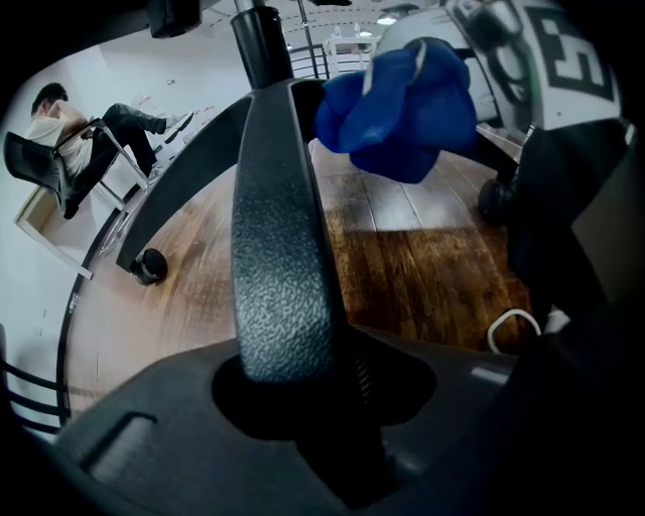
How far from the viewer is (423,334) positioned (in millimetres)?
119

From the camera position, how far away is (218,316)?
0.532ft

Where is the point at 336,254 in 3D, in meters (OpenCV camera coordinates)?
(0.021, 0.001, 0.182)

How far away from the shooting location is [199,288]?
0.189m

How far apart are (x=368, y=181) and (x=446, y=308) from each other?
0.227m

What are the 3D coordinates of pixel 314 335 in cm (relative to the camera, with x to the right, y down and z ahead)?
(-0.2, 4.2, 7.1)

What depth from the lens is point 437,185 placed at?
0.221 m

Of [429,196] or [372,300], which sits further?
[429,196]

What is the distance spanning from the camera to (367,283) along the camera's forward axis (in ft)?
0.514

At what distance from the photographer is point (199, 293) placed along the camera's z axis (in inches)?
7.26

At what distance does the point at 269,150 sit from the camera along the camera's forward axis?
0.315ft

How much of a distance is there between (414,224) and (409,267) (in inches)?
2.74

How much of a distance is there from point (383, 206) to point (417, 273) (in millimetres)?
112

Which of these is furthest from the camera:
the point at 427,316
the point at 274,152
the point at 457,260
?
the point at 457,260

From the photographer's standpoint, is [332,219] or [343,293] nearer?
[343,293]

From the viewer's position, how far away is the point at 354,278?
0.533ft

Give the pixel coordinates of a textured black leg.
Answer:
(277, 232)

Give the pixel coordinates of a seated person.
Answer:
(73, 143)

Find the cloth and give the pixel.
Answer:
[399, 107]

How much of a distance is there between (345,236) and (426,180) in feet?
0.666
